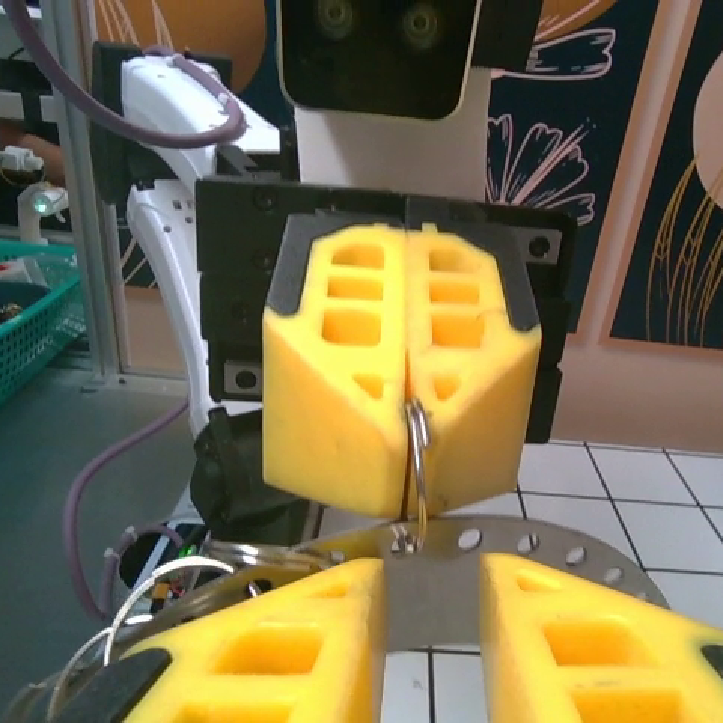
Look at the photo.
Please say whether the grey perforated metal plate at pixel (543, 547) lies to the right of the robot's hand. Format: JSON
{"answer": true}
